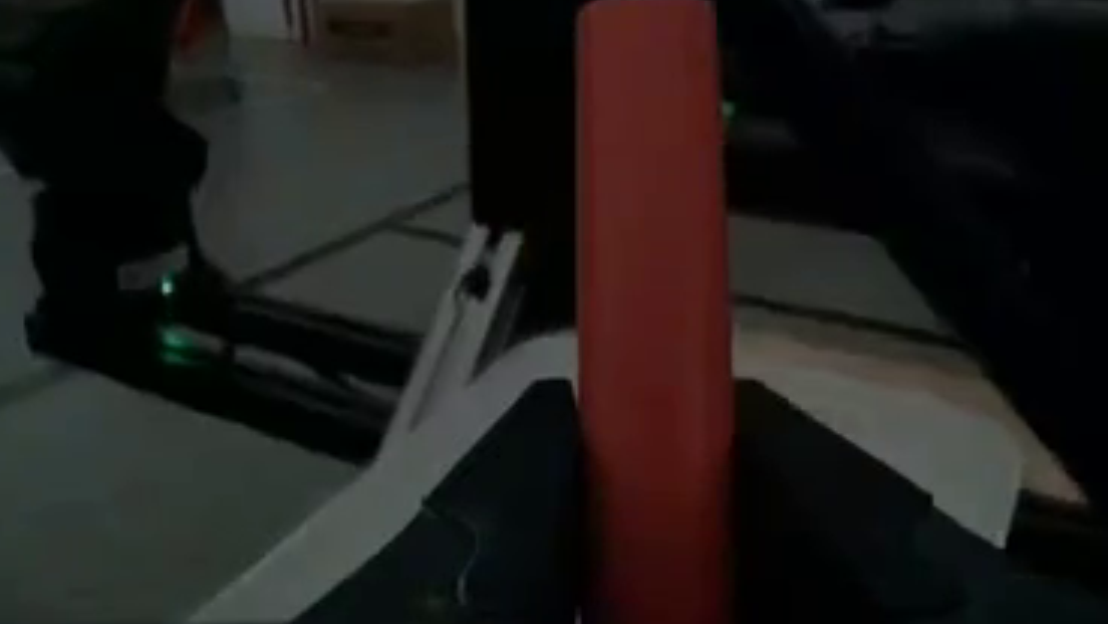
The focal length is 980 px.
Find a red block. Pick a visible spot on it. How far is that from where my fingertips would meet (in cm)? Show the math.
Where the fingertips would meet: pixel (652, 424), depth ≈ 10.9 cm
Red block: pixel (645, 468), depth ≈ 8.9 cm
Forward = object depth − fingertip depth = 8.9 − 10.9 = -2.0 cm
Right of the fingertips ≈ -0.3 cm
Down from the fingertips ≈ 0.1 cm
Straight-line distance = √(forward² + right² + down²) = √((-2.0)² + (-0.3)² + 0.1²) = 2.0 cm
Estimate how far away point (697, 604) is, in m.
0.087
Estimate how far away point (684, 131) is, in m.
0.095
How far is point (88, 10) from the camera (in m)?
0.406
